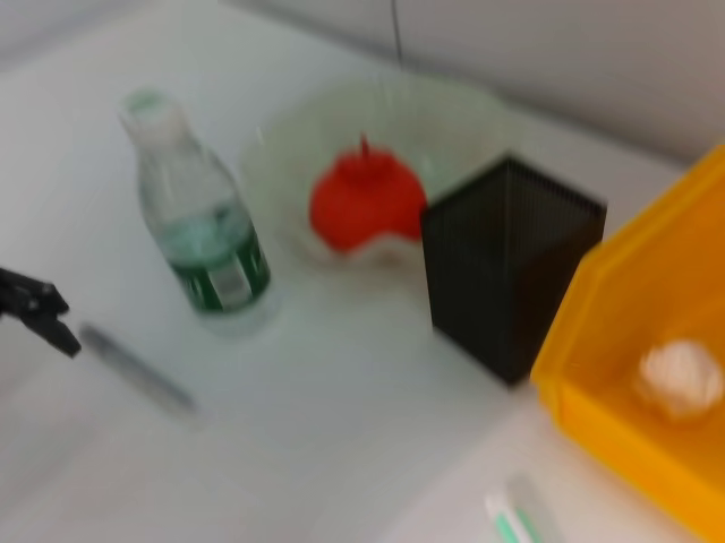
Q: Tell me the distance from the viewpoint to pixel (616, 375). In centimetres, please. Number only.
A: 39.9
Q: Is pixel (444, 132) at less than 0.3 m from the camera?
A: nope
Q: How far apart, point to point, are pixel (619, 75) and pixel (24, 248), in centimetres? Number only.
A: 49.8
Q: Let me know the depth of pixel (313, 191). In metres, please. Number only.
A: 0.485
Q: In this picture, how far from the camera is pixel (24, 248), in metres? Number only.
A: 0.559
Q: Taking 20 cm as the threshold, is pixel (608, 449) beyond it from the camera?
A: yep
